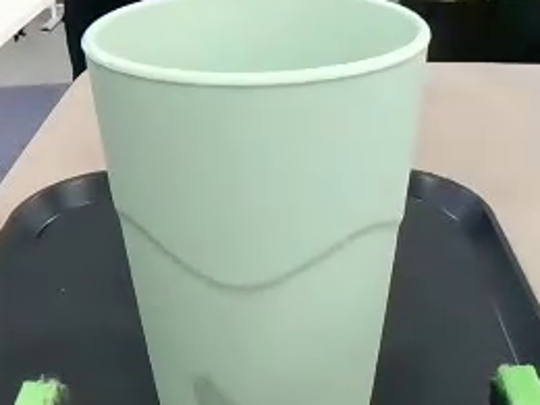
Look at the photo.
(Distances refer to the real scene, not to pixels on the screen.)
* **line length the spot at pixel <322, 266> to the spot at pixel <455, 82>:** 489mm
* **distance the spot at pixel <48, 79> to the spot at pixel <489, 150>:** 3256mm
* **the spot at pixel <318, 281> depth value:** 185mm
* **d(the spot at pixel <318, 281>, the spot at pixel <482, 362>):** 158mm
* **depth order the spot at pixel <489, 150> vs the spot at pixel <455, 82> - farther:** the spot at pixel <455, 82>
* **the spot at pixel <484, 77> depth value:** 646mm
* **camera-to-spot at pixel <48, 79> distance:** 3478mm
